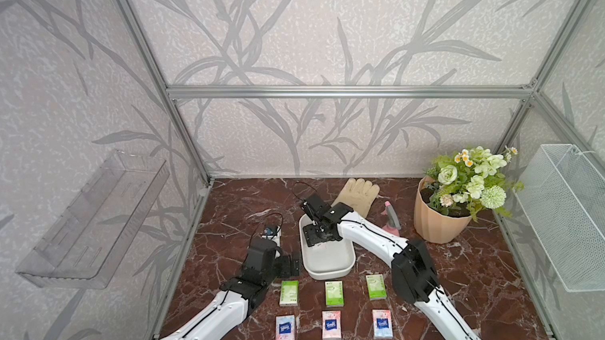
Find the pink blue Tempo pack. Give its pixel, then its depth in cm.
(285, 325), 82.4 cm
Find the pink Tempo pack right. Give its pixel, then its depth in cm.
(331, 319), 83.5 cm
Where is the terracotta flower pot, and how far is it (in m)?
(439, 228), 0.924 m
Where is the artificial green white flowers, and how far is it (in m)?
(451, 186), 0.839 m
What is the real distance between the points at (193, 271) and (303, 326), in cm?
40.7
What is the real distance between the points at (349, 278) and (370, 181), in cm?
44.2
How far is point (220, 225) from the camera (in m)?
1.081
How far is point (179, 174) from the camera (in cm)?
108.8
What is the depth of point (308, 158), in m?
1.199
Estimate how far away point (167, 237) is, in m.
1.007
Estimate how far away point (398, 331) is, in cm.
84.1
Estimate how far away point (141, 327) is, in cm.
86.4
